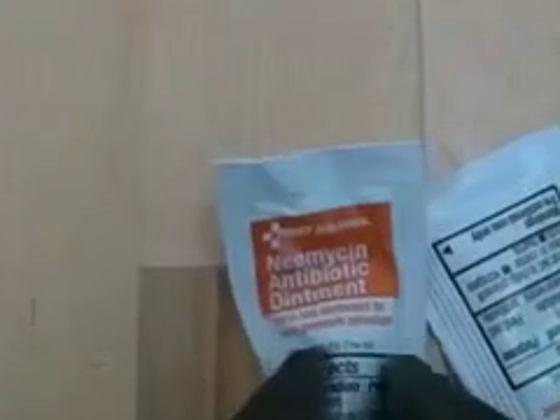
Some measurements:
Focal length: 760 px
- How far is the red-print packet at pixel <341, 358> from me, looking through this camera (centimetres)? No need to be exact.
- 10 cm.
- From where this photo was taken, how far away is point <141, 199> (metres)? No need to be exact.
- 0.11 m.
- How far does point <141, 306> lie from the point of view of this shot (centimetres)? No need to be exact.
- 10 cm.
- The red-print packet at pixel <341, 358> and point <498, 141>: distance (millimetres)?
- 38 mm.
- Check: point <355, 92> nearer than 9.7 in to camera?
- Yes.
